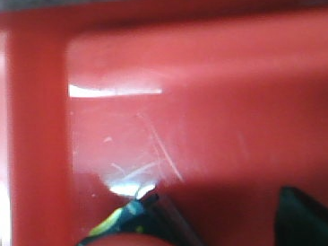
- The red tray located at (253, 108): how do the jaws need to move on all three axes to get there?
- right 3.9cm / up 1.6cm / forward 4.7cm
